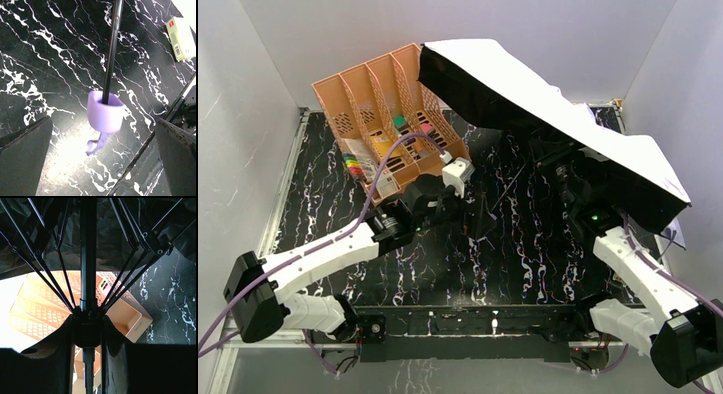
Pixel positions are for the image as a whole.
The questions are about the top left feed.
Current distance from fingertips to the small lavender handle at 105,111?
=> 1.5 centimeters.
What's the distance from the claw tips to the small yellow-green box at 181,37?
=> 42.4 centimeters.
